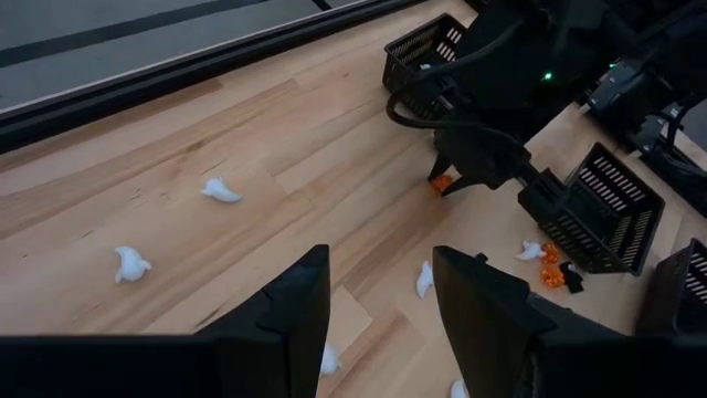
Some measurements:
distance camera the spot at <212, 307>
Give it in centimeters.
=> 27.8
From this vantage point, how far off is the spot at <572, 296>? Give it in centimeters.
=> 39.9
From this vantage point, how far off is the spot at <504, 189>? Give it in centimeters.
=> 44.3
